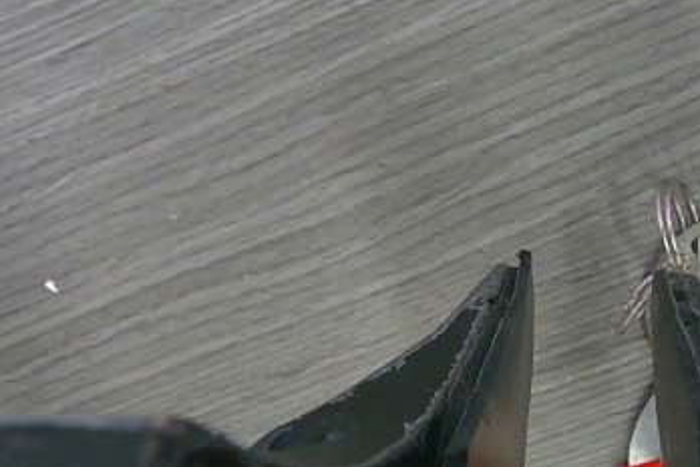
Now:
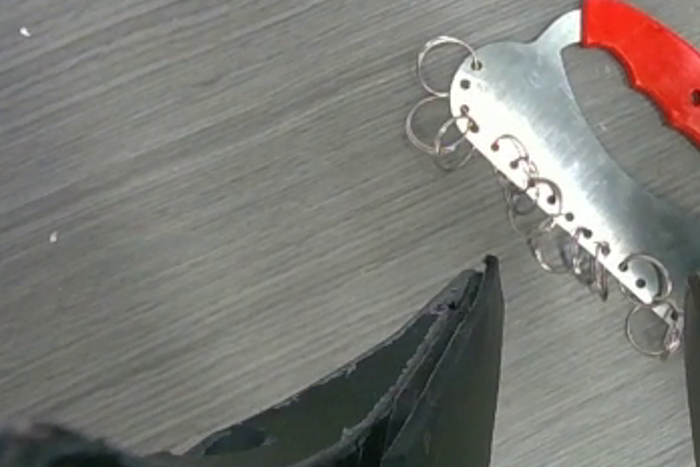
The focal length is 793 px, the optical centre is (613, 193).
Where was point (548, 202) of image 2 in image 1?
out of view
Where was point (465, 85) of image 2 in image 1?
hidden
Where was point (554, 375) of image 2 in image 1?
out of view
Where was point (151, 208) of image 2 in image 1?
out of view
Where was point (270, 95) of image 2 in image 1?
hidden
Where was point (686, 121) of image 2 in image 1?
out of view
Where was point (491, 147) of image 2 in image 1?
out of view
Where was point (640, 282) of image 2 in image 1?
out of view
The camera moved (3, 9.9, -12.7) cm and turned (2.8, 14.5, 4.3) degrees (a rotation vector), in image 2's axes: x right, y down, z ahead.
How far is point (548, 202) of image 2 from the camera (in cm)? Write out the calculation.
Same point in image 1: out of view, so can't triangulate
Estimated depth ≈ 31.3 cm
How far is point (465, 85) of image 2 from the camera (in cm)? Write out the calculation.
Same point in image 1: hidden, so can't triangulate
Estimated depth ≈ 30.3 cm
